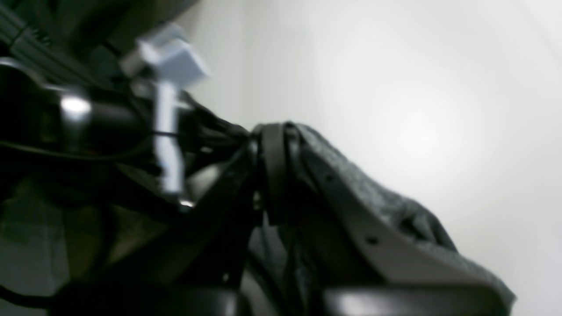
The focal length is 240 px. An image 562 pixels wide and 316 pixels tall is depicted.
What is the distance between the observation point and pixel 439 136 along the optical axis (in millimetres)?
233

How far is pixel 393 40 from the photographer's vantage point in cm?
29.0

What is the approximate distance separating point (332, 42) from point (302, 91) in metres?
0.081

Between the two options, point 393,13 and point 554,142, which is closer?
point 554,142

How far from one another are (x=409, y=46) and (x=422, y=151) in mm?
134

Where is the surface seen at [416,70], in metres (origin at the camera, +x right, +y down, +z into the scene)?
(0.150, -0.098, 0.266)

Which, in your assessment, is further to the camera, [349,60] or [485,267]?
[349,60]

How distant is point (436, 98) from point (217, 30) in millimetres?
342

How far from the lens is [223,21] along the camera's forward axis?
40.4cm

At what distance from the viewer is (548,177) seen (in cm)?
19.5

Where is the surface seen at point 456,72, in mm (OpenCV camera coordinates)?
(184, -90, 252)

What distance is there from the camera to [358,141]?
10.07 inches

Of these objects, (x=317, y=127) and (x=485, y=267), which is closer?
(x=485, y=267)

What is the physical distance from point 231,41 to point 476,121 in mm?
338

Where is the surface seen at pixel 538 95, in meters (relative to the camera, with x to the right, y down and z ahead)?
(0.239, -0.059, 0.220)

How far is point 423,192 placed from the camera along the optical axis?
21.9 centimetres

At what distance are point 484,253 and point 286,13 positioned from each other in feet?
1.235

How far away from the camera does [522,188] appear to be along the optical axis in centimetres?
19.7

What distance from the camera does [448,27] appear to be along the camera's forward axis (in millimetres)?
275

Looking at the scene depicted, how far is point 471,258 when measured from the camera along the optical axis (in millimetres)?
191

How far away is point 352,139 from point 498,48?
0.587 ft
